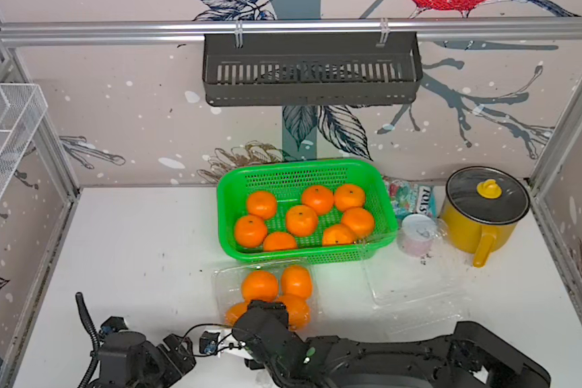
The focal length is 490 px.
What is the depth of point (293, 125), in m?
1.153
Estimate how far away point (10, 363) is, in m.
0.991
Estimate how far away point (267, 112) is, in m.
1.117
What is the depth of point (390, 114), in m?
1.126
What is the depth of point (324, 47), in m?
0.947
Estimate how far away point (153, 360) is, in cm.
69.6
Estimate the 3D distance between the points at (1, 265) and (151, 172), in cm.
41.0
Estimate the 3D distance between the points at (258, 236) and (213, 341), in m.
0.340
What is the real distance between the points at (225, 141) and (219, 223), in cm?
24.6
